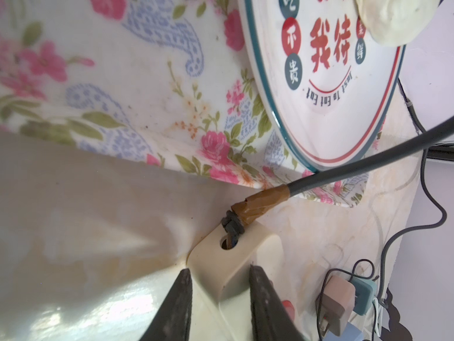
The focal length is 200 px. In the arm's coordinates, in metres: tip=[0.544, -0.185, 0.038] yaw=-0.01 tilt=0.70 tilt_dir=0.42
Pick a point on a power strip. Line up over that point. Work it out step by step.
Power strip: at (254, 242)
Spot straight below the gripper: (217, 282)
Offset right in the picture ~ 0.018 m
Offset up in the picture ~ 0.016 m
Picture right, in the arm's axes = (cos(yaw), sin(yaw)) = (cos(-0.01), sin(-0.01)) = (1.000, -0.010)
Picture up, in the arm's axes = (-sin(yaw), cos(yaw)) = (0.010, 1.000)
Move = offset right * picture right + offset up * picture up = 0.018 * (1.000, -0.010) + 0.016 * (0.010, 1.000) = (0.018, 0.016) m
Target = tip + move = (0.544, -0.185) + (0.018, 0.016) = (0.562, -0.169) m
Length of the move = sqrt(0.018**2 + 0.016**2) = 0.024 m
Lined up to begin with (within 0.02 m)? 0.024 >= 0.02, so no
